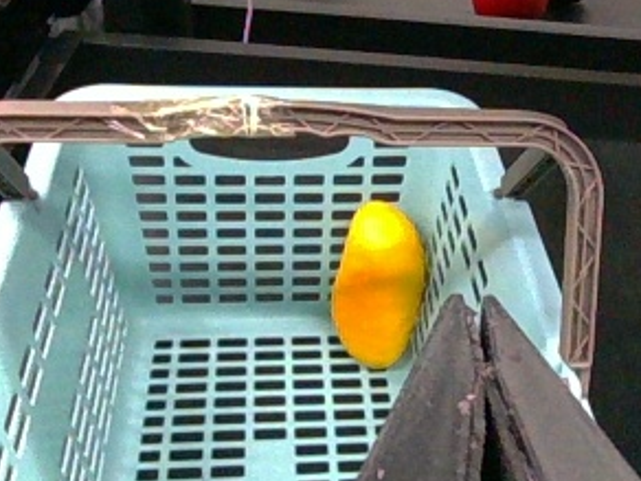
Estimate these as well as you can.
<question>Does the spot at pixel (512,174) lie beyond 90 centimeters of the camera? Reply YES or NO.</question>
<answer>NO</answer>
<question>Say the depth of the spot at pixel (18,312). Give it in cm. Round it. Tell me briefly.</question>
<answer>The spot at pixel (18,312) sits about 46 centimeters away.</answer>
<question>26 centimeters — is the spot at pixel (71,181) closer than that to the camera? Reply YES or NO.</question>
<answer>NO</answer>
<question>please estimate depth for the spot at pixel (422,211)
Give it in cm. Round it. Tell me briefly.</question>
<answer>Depth: 65 centimeters.</answer>
